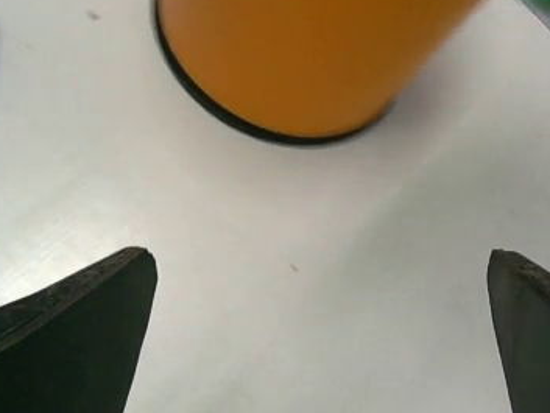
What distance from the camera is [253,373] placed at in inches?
17.53

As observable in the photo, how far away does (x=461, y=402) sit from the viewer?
1.587 ft

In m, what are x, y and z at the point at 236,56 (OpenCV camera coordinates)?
(-0.026, -0.105, 0.432)

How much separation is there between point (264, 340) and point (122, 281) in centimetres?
33.1

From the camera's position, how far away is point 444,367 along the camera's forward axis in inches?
19.25

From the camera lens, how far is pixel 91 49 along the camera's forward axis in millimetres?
490

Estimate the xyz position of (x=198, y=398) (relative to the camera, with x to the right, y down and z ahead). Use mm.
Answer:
(-51, 132, 430)

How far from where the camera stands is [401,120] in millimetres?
553

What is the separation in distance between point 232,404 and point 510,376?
332 mm

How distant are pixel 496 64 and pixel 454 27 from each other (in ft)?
0.802

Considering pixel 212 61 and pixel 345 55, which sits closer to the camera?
pixel 345 55

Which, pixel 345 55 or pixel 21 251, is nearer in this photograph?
pixel 345 55

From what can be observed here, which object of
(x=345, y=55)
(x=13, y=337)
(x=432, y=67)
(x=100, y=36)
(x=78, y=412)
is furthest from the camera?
(x=432, y=67)

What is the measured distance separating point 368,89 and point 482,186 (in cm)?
18.2

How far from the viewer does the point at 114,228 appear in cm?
45.1

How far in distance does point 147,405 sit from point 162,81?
9.65 inches

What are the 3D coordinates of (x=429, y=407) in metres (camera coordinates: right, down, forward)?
(0.122, 0.159, 0.475)

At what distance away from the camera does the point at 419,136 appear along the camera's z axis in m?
0.555

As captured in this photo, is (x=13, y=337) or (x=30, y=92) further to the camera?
(x=30, y=92)

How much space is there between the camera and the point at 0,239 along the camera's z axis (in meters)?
0.428

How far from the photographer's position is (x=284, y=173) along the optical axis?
0.503 metres

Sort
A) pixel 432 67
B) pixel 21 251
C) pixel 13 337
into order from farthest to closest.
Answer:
pixel 432 67, pixel 21 251, pixel 13 337

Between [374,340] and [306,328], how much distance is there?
0.189 ft
